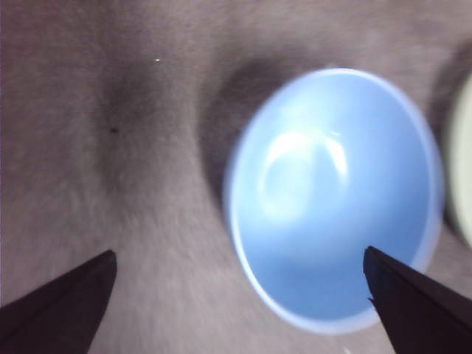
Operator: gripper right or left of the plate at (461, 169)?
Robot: Left
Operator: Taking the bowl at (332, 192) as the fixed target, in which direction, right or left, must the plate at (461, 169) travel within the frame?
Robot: Left
